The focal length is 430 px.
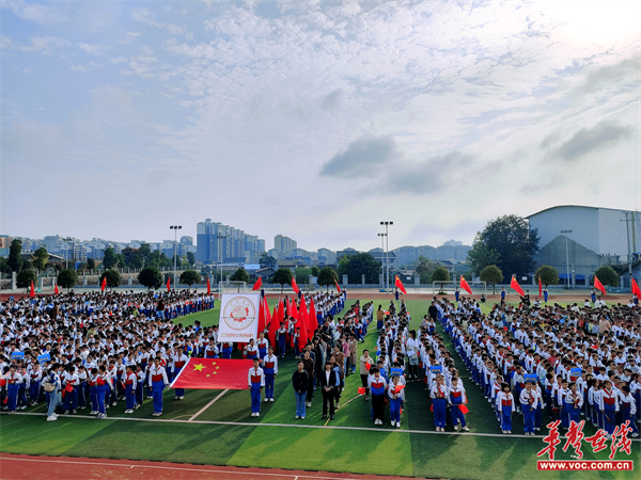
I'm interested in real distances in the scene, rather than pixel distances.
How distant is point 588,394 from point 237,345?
12.2 m

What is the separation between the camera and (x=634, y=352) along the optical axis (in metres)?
11.8

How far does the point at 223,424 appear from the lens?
9891 mm

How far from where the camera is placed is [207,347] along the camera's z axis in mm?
14172

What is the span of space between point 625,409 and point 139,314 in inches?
874

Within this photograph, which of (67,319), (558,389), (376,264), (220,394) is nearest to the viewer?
(558,389)

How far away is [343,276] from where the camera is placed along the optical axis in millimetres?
56969

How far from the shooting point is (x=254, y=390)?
10.3 m

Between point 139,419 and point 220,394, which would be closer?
point 139,419

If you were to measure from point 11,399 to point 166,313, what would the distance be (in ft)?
51.0

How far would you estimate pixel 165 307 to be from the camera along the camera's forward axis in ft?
85.6

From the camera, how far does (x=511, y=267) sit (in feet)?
212

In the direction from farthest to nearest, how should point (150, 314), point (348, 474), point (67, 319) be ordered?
1. point (150, 314)
2. point (67, 319)
3. point (348, 474)

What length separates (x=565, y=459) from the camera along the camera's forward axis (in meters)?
8.06

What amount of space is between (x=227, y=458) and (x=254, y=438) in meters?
0.96

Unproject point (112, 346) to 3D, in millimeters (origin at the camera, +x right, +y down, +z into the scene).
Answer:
(-6693, 3424, 13711)

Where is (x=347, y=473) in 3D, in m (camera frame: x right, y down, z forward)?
(0.48, 4.14, 7.55)

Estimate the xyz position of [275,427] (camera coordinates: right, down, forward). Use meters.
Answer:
(-1.03, 4.25, 9.65)

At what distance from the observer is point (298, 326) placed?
1691 cm

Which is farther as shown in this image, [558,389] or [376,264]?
[376,264]

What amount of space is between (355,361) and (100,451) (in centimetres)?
775

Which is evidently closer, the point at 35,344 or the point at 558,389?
the point at 558,389

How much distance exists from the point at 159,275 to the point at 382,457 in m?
34.0
